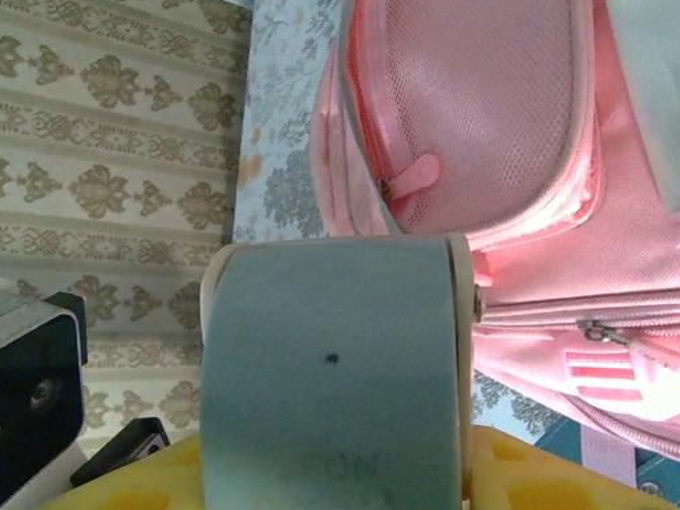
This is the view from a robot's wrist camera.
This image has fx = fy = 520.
Query: The surface at x=94, y=158 is how far from the camera?
1. 0.653 metres
2. 0.991 metres
3. 0.284 metres
4. 0.431 metres
Result: 1.
Query: Does the surface at x=198, y=280 fall at a range of less than 1.2 metres from the camera?
1. No
2. Yes
Result: 2.
Query: Depth estimate for the surface at x=227, y=428, please.
1. 0.070 metres
2. 0.038 metres
Result: 1.
Query: camera to the surface at x=656, y=243 distance pls
1. 0.048 metres
2. 0.025 metres
3. 0.170 metres
4. 0.090 metres
Result: 3.
Query: Is the surface at x=419, y=57 at a shallower depth than the surface at x=618, y=102?
1. No
2. Yes
Result: 1.
